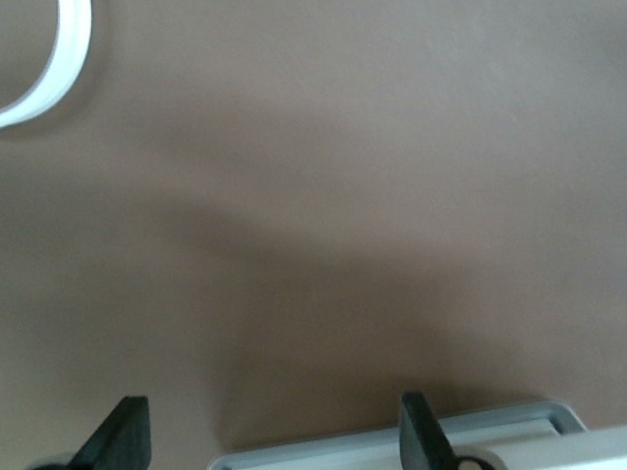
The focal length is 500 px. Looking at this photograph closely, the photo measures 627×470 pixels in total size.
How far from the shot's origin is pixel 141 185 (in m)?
0.333

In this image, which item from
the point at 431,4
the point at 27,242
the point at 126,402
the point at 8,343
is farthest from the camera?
the point at 8,343

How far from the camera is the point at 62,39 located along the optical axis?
0.287 meters

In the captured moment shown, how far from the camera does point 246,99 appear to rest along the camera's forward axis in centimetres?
31.2

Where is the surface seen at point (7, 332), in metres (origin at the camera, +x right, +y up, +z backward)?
(-0.233, -0.074, -0.375)

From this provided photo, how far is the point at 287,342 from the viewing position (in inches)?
14.58

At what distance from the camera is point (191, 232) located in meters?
0.343

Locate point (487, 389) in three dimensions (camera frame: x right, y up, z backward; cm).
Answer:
(13.2, -11.8, -37.9)

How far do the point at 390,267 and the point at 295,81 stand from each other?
14.0 cm

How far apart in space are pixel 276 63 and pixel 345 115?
54 mm

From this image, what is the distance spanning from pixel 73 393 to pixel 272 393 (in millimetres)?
159

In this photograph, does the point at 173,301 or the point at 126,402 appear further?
the point at 173,301

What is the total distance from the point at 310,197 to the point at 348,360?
0.423 ft

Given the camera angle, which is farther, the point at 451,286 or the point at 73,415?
the point at 73,415

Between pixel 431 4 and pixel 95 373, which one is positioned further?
pixel 95 373

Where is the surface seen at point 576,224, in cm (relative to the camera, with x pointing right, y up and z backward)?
(17.6, 0.7, -33.3)

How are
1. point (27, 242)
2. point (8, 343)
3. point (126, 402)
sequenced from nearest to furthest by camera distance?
point (126, 402) < point (27, 242) < point (8, 343)

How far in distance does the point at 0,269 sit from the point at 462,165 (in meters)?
0.334

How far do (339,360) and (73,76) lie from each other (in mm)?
265

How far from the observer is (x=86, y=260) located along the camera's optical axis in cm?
35.3

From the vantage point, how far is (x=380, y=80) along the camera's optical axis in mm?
306

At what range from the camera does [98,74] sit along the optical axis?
0.309 meters

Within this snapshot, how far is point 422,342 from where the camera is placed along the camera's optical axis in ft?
1.204
